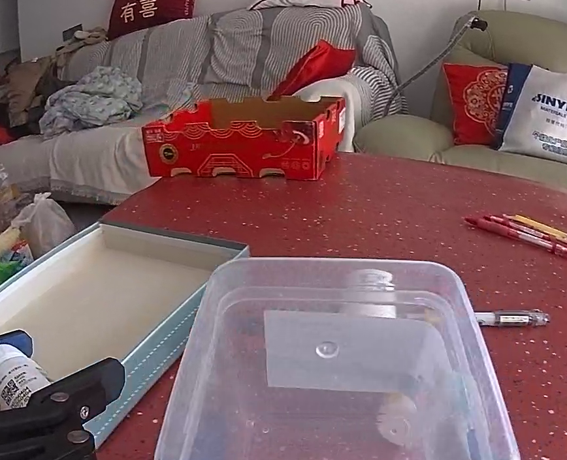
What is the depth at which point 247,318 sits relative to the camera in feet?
0.319

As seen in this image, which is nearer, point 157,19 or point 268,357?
point 268,357

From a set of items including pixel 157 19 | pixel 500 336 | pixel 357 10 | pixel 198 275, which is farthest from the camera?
pixel 157 19

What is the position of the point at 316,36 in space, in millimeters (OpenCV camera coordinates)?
(119, -884, 1668)

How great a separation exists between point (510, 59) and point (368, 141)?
2.688 ft

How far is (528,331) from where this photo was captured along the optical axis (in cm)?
26.8

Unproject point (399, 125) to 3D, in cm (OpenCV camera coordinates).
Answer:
(33.2, -32.2, 114.4)

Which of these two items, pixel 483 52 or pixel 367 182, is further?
pixel 483 52

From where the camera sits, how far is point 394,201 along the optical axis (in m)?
0.503

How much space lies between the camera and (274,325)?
0.095m

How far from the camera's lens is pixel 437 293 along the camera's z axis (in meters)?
0.095

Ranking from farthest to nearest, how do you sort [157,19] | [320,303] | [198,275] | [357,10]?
1. [157,19]
2. [357,10]
3. [198,275]
4. [320,303]

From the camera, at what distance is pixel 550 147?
3.165 feet

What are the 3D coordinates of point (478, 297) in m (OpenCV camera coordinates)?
(0.166, 0.053, 0.312)

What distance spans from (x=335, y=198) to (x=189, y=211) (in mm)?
187

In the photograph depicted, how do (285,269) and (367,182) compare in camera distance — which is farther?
(367,182)

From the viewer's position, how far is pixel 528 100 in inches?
39.01

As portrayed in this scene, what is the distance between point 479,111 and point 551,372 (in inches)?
48.57

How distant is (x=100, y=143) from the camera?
5.339ft

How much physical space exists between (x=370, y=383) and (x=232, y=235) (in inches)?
14.48

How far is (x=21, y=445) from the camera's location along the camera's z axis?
0.082 metres

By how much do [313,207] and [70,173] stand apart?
1618mm

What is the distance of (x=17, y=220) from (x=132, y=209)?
419 mm
